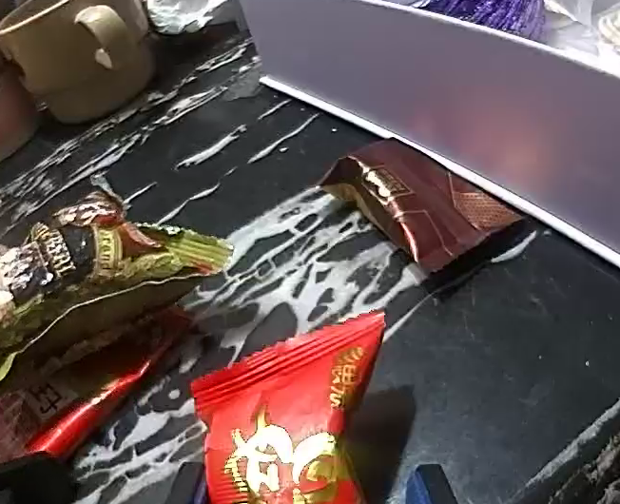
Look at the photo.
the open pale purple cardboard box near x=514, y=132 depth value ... 160 millimetres
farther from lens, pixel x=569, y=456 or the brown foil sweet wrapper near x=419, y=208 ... the brown foil sweet wrapper near x=419, y=208
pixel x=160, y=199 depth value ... 238 millimetres
